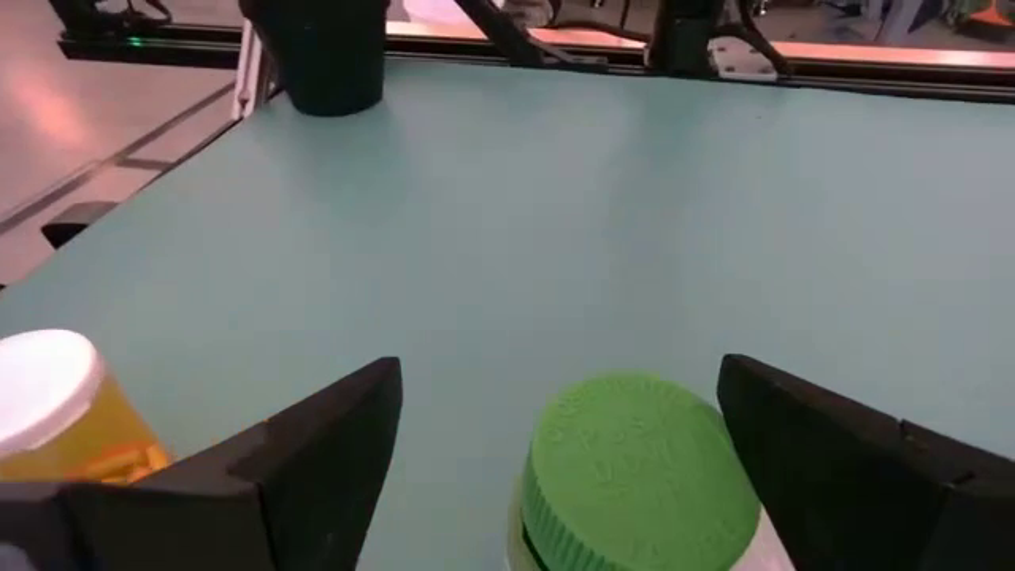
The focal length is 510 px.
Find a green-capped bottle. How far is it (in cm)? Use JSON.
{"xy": [638, 473], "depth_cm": 9.4}
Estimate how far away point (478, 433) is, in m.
0.212
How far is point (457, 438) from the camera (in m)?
0.210
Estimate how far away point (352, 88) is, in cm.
41.7
